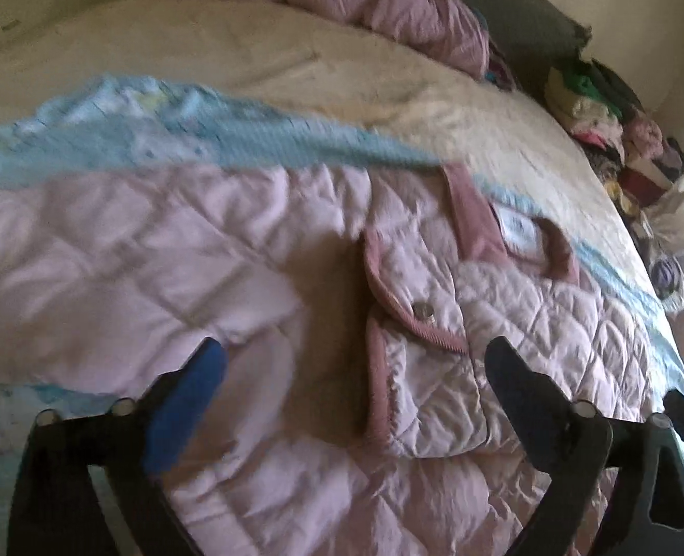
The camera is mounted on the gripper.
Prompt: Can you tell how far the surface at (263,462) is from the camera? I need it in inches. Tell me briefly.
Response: The depth is 5.2 inches.

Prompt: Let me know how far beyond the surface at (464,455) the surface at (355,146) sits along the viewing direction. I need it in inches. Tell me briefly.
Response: Estimated 6.1 inches.

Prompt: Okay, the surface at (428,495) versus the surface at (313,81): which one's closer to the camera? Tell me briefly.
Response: The surface at (428,495).

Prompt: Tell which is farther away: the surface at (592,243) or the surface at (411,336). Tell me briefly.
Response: The surface at (592,243).

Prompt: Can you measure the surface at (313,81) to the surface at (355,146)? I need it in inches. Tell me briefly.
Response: Roughly 8.9 inches in a straight line.

